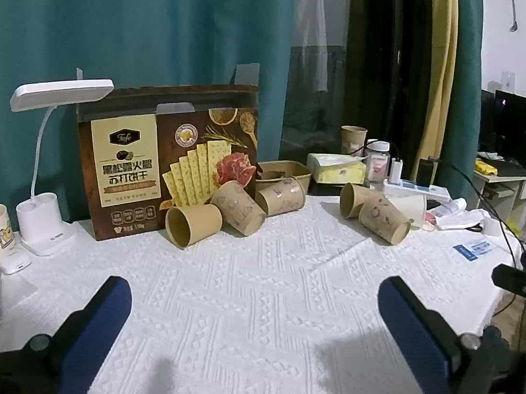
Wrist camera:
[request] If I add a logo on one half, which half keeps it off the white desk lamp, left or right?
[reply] right
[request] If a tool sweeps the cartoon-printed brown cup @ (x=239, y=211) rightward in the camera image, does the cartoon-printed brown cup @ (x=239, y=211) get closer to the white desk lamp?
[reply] no
